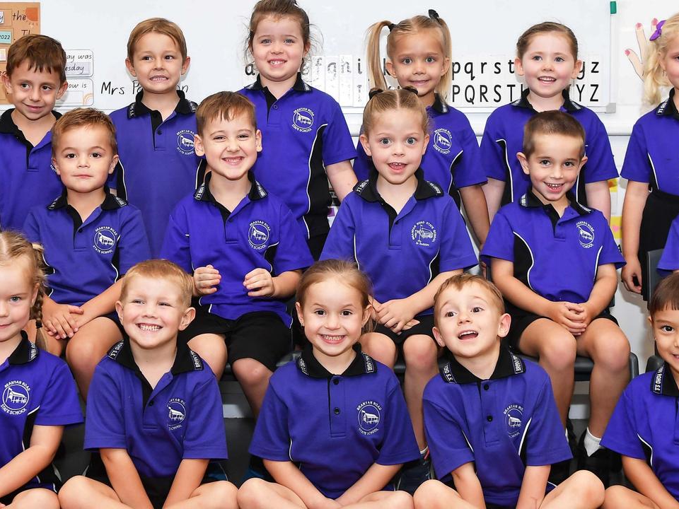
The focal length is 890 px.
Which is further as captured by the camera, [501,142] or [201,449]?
[501,142]

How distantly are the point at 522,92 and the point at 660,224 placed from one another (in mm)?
747

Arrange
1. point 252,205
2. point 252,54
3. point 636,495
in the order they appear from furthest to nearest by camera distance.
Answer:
point 252,54
point 252,205
point 636,495

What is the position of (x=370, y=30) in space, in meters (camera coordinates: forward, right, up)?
(3.85, 0.13, 0.97)

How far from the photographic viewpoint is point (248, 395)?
272 centimetres

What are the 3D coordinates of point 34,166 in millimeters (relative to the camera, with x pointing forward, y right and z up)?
(3227, -1116, 322)

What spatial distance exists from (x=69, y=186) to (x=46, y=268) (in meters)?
0.28

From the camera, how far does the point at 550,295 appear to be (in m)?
2.92

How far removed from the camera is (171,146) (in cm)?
330

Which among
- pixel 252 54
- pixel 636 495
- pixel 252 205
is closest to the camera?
pixel 636 495

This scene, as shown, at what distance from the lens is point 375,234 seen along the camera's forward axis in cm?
293

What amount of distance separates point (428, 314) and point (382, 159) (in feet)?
1.77

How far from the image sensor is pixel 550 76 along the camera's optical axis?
11.0 feet

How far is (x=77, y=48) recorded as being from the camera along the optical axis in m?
3.85

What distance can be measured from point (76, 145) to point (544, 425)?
68.9 inches

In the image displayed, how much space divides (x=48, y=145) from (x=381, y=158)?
49.0 inches

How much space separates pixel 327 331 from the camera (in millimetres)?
2494

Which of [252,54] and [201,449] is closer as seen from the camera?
[201,449]

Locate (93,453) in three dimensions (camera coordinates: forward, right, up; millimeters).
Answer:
(2496, -696, -562)

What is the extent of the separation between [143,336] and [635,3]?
2.64m

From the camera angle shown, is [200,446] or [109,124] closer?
[200,446]

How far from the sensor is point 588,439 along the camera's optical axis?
9.29ft

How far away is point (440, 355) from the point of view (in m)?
2.76
